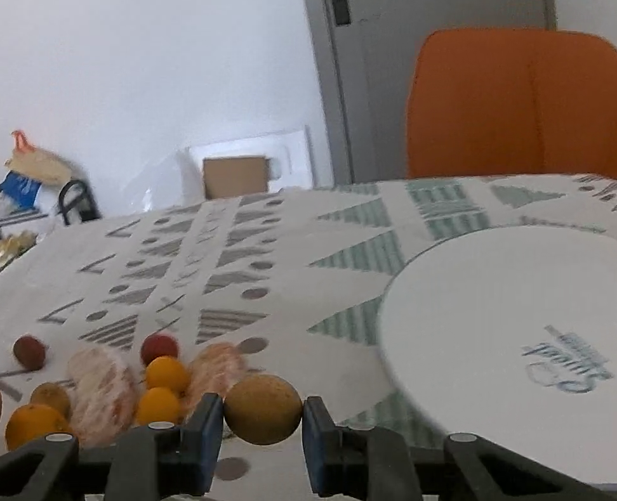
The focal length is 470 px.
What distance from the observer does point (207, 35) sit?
1.548 m

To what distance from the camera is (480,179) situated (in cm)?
49.0

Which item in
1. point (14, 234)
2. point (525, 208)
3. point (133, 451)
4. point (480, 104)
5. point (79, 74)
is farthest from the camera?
point (14, 234)

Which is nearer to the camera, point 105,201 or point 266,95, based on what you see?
point 266,95

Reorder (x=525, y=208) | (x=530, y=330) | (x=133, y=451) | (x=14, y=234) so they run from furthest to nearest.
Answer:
(x=14, y=234), (x=525, y=208), (x=530, y=330), (x=133, y=451)

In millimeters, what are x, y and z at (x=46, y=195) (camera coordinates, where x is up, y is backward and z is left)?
(233, -1635, 1008)

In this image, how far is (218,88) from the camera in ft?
5.377

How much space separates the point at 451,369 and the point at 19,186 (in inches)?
74.37

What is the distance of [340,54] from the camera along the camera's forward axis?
154.8 centimetres

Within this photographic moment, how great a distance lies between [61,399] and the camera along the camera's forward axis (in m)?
0.244

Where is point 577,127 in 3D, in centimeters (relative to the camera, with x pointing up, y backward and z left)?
(21.0, -67.5, -44.5)

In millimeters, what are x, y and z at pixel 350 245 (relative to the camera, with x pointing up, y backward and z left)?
(4, -387, -34)

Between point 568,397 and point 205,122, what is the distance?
5.484ft

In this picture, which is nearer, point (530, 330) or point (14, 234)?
point (530, 330)

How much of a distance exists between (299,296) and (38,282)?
28.5 cm

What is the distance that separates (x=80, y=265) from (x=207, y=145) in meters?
1.357

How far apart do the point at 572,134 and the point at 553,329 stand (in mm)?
569

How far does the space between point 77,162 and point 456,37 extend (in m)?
1.632

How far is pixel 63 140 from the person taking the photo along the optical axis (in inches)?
69.00

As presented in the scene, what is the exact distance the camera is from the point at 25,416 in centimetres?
20.7

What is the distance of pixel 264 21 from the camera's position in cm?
151.6

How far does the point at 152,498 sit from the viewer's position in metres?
0.062
